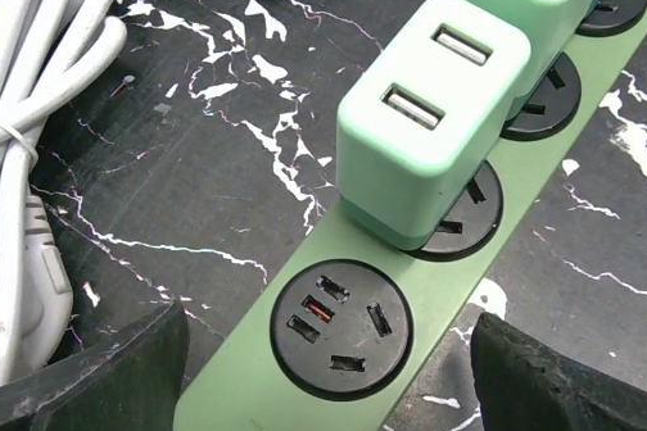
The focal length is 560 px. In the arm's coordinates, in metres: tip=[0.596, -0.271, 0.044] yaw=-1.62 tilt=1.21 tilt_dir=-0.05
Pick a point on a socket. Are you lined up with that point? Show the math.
Socket: pixel (339, 320)
Going straight down, the gripper lands at: (326, 323)
Error right in the image: about 0.003 m
Error up in the image: about -0.001 m
Image right, in the arm's axes = (cos(yaw), sin(yaw)) = (cos(-1.62), sin(-1.62)) = (-0.049, -0.999)
Image up, in the arm's axes = (-sin(yaw), cos(yaw)) = (0.999, -0.049)
Move = error right * image right + error up * image up = 0.003 * (-0.049, -0.999) + (-0.001) * (0.999, -0.049) = (-0.001, -0.003) m
Goal = tip + move = (0.596, -0.271) + (-0.001, -0.003) = (0.595, -0.274) m
Distance to move = sqrt((-0.001)^2 + (-0.003)^2) = 0.003 m
Lined up (within 0.02 m)? 0.003 < 0.02, so yes
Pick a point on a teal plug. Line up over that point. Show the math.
Teal plug: pixel (422, 110)
Going straight down, the gripper lands at: (326, 323)
Error right in the image: about 0.020 m
Error up in the image: about 0.030 m
Image right, in the arm's axes = (cos(yaw), sin(yaw)) = (cos(-1.62), sin(-1.62)) = (-0.049, -0.999)
Image up, in the arm's axes = (-sin(yaw), cos(yaw)) = (0.999, -0.049)
Move = error right * image right + error up * image up = 0.020 * (-0.049, -0.999) + 0.030 * (0.999, -0.049) = (0.029, -0.021) m
Goal = tip + move = (0.596, -0.271) + (0.029, -0.021) = (0.625, -0.292) m
Distance to move = sqrt(0.029^2 + (-0.021)^2) = 0.036 m
Lined up before moving (within 0.02 m)? 0.036 >= 0.02, so no
